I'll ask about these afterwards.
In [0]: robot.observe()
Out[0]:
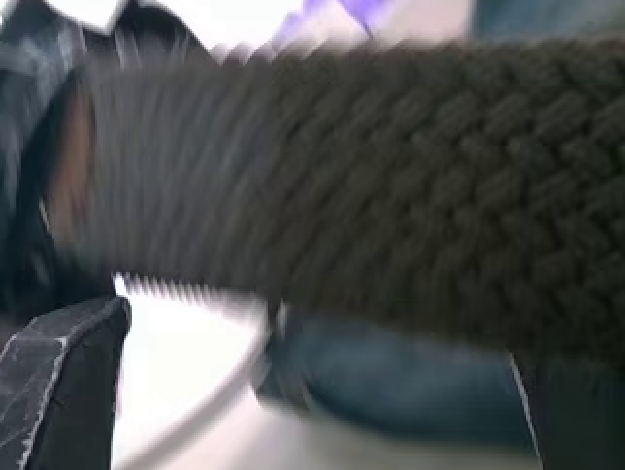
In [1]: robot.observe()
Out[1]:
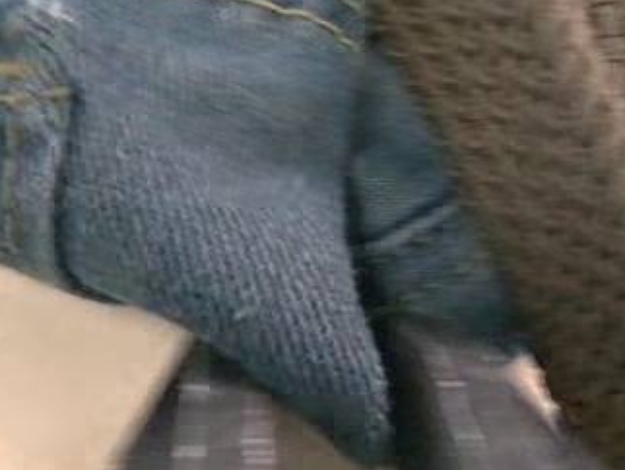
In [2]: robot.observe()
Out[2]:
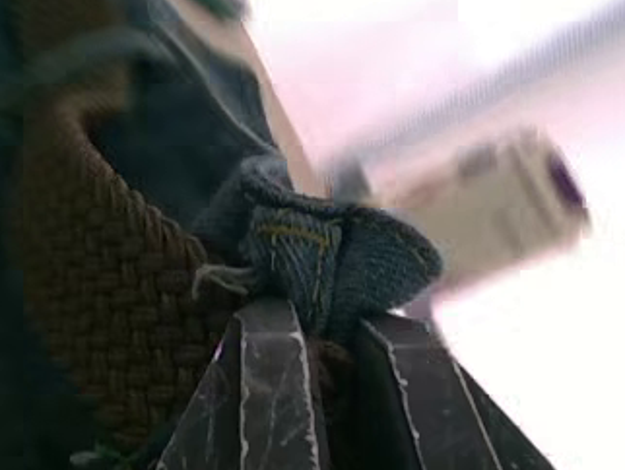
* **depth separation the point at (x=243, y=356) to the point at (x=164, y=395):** 3cm
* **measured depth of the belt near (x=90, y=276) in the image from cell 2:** 13cm
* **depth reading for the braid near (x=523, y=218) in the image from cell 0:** 7cm
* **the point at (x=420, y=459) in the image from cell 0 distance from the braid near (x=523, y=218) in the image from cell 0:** 20cm
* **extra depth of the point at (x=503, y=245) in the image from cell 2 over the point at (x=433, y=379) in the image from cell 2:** 47cm
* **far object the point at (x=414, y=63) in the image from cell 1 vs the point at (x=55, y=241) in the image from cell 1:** the point at (x=414, y=63) in the image from cell 1
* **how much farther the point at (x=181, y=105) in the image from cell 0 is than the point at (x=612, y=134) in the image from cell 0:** 2cm
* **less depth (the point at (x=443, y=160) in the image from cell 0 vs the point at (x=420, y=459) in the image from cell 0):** the point at (x=443, y=160) in the image from cell 0
